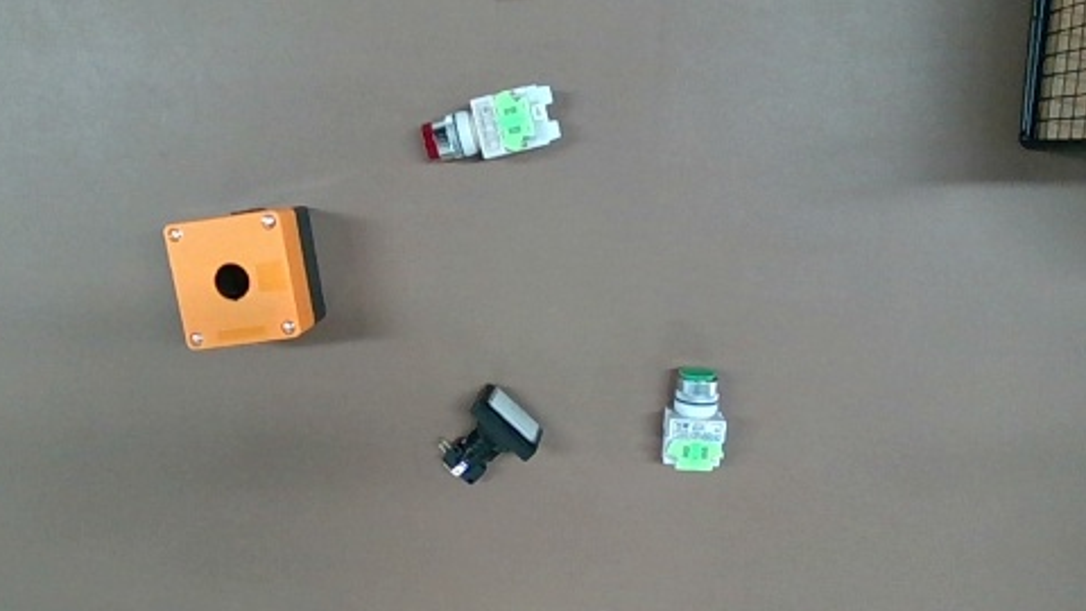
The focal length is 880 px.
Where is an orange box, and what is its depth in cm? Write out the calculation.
Position in the image: (247, 274)
Edges: (175, 290), (318, 267)
Apparent span = sqrt((318 - 175)^2 + (290 - 267)^2) = 145 px
Real span ≈ 8.7 cm
Depth = focal length * real span / apparent span = 880 * 8.7 / 145 = 52.8 cm
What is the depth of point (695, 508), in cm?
60.6
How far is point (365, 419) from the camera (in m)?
0.602
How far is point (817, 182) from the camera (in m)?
0.559
